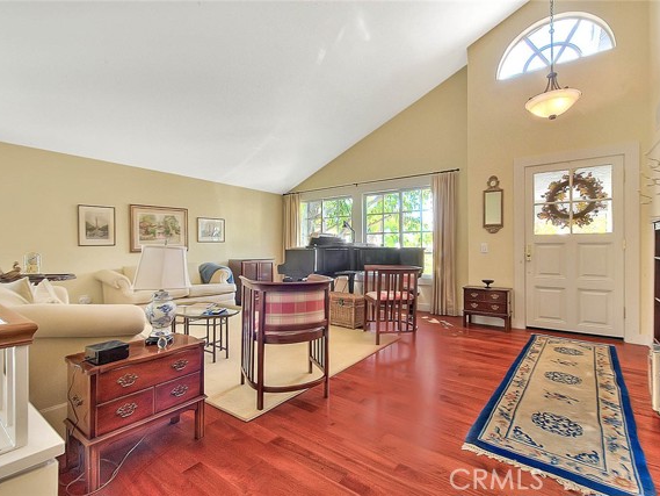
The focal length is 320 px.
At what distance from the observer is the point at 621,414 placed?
6.86 feet

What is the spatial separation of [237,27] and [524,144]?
3.81m

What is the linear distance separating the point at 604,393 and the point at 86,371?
3.38 metres

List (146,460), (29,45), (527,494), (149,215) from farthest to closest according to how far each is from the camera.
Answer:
1. (149,215)
2. (29,45)
3. (146,460)
4. (527,494)

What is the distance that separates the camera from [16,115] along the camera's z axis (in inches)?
149

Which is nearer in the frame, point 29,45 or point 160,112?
point 29,45

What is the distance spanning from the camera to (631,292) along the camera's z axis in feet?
12.0

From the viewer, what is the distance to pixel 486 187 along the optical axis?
4521 mm

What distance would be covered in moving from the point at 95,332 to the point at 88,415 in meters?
0.53

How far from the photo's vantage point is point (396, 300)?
3916 mm

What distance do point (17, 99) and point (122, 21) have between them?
66.2 inches

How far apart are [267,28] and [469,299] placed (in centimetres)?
417

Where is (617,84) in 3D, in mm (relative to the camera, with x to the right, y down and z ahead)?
(3395, -1931, 3696)

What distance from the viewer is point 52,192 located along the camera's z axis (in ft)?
14.9

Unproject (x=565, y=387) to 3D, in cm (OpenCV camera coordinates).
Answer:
(187, 110, 249)

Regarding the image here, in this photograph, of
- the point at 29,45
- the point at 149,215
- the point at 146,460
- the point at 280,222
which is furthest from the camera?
the point at 280,222

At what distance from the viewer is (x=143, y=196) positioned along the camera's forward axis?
5444 millimetres

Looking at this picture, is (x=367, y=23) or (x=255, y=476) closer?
(x=255, y=476)

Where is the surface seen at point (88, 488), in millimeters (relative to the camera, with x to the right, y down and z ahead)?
(-1091, 1086, 1467)

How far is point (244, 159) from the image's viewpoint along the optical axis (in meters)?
5.94

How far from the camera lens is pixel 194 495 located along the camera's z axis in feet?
4.77

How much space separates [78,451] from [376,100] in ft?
17.8

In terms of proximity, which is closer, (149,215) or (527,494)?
(527,494)
